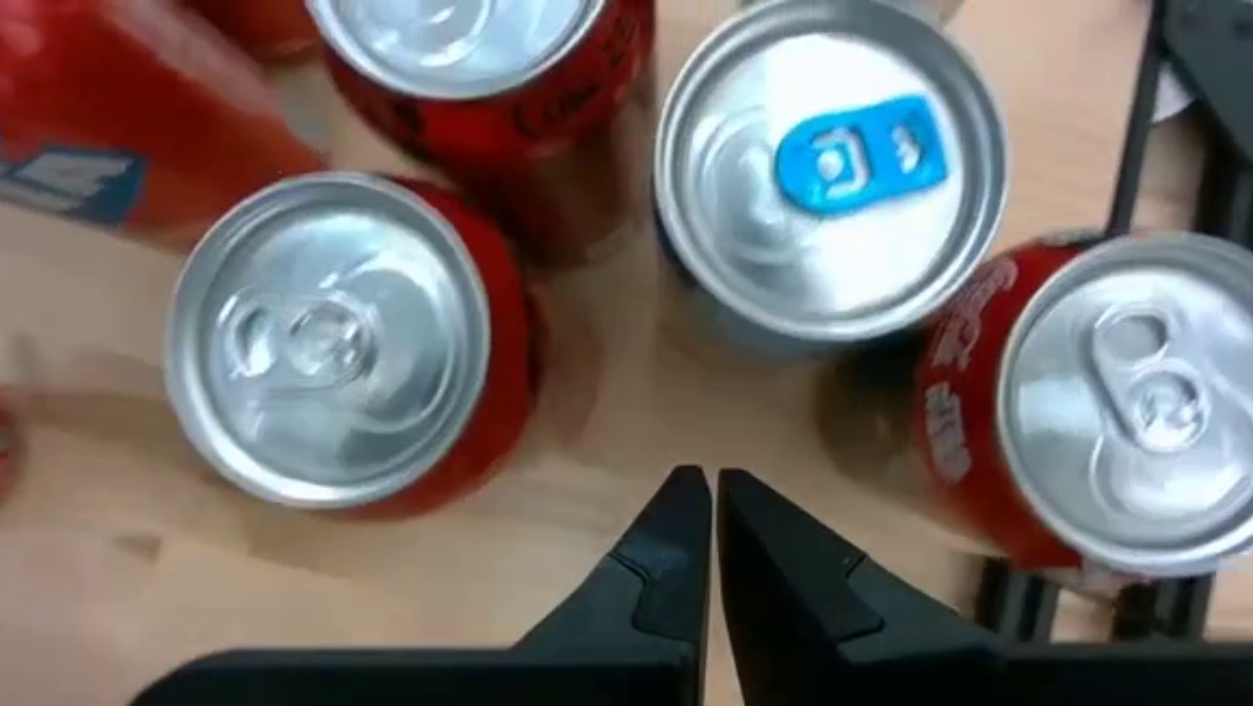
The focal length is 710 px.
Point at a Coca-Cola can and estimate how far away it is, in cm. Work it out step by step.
Pixel: (1126, 390)
Opposite edges: (1124, 237), (1124, 574)
Size in the image = 574 − 237 = 337 px
Physical size ≈ 5.4 cm
Depth = focal length × physical size ÷ size in the image = 710 × 5.4 ÷ 337 = 11.4 cm
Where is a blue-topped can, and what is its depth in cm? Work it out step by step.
Pixel: (832, 150)
Opposite edges: (654, 178), (1007, 178)
Size in the image = 1007 − 654 = 353 px
Physical size ≈ 6.5 cm
Depth = focal length × physical size ÷ size in the image = 710 × 6.5 ÷ 353 = 13.1 cm
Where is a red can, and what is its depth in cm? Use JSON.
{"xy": [130, 137], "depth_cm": 15.3}
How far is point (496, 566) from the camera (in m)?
0.280
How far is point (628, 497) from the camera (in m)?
0.278
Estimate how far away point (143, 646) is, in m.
0.281
